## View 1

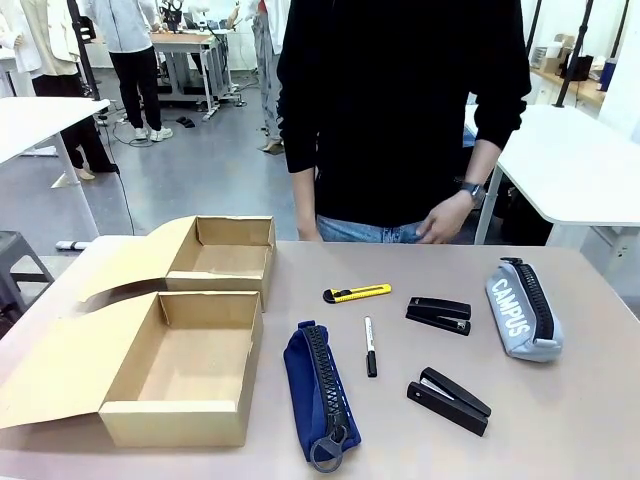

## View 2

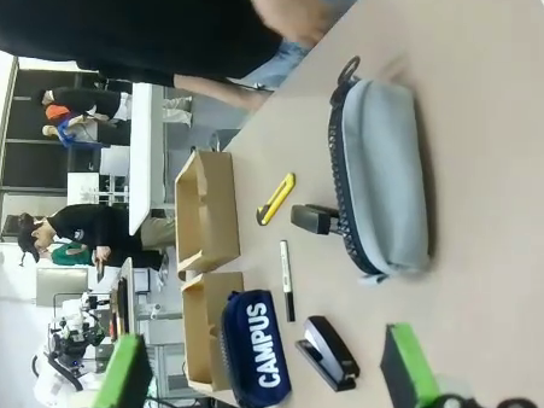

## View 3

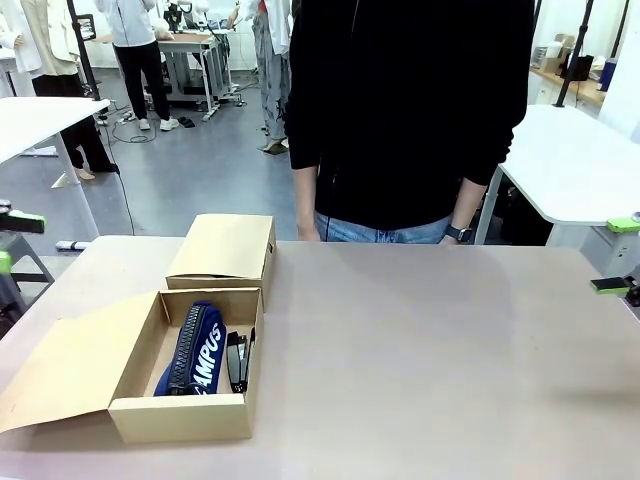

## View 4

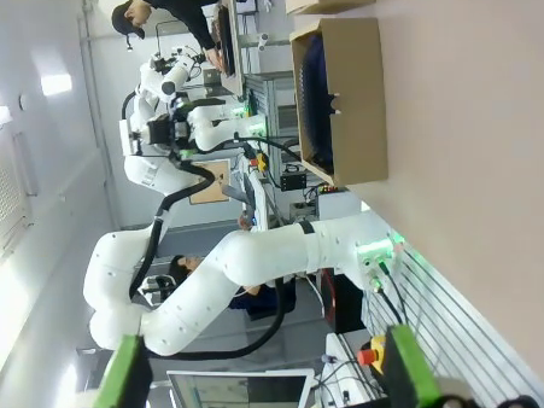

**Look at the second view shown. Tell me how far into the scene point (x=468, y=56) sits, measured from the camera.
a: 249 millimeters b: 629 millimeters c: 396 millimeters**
c

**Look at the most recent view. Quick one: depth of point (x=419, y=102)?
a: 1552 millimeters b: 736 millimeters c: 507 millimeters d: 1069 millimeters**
c

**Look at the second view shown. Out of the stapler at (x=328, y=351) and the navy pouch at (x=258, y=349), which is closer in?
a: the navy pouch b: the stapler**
b

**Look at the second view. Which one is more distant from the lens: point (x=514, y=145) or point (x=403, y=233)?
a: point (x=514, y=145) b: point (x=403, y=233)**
b

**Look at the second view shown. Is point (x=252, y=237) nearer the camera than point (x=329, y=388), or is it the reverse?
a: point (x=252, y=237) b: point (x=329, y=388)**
b

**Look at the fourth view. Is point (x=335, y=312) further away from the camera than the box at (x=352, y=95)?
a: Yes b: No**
a

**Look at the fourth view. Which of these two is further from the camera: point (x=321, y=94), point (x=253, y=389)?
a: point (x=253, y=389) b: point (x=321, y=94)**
a

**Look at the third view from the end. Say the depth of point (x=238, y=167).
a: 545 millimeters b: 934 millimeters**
b

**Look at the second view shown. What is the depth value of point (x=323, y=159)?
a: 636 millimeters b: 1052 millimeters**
a

